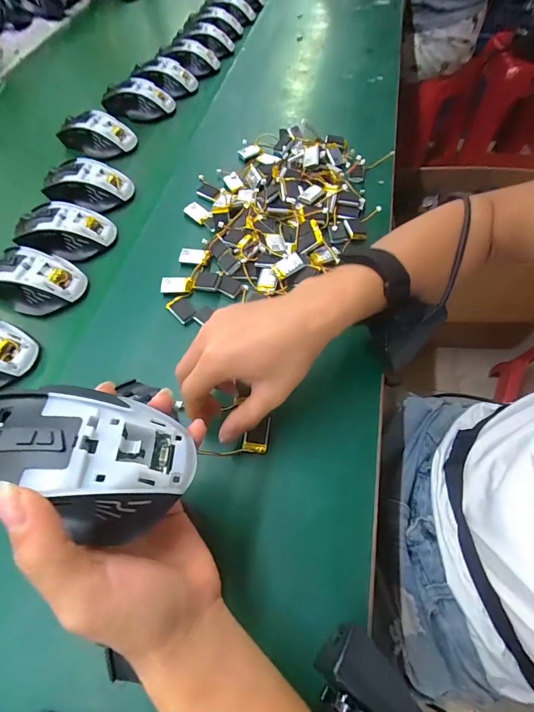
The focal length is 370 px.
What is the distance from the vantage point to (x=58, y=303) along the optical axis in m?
0.397

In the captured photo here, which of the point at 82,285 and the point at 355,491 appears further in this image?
the point at 82,285

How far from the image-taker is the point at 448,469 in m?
0.392

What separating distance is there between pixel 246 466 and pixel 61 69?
6.171 ft

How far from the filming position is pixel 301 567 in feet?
0.949

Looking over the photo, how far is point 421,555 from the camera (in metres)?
0.393

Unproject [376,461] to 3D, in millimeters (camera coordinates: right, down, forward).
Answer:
(98, 95, 330)

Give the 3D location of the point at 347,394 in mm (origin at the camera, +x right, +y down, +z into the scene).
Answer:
(73, 35, 336)

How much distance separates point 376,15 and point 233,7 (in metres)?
0.334

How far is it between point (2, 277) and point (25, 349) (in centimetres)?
8.4

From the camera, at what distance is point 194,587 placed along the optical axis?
19.4cm

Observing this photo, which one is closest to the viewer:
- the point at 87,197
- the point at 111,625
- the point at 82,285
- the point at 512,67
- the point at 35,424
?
the point at 111,625

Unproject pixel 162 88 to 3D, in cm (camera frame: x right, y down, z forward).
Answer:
(-17.7, -45.1, 62.2)

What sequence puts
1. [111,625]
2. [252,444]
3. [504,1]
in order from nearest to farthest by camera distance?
[111,625] → [252,444] → [504,1]

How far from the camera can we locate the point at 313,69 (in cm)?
67.9

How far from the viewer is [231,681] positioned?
18.1 cm

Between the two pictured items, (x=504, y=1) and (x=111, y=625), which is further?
(x=504, y=1)

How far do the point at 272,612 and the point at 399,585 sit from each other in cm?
18.1

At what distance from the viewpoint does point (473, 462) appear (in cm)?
36.0

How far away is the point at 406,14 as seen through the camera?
1223 mm

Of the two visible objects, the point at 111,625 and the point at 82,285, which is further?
the point at 82,285

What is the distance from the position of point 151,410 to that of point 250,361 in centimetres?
7.4

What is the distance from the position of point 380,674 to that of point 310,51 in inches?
36.86
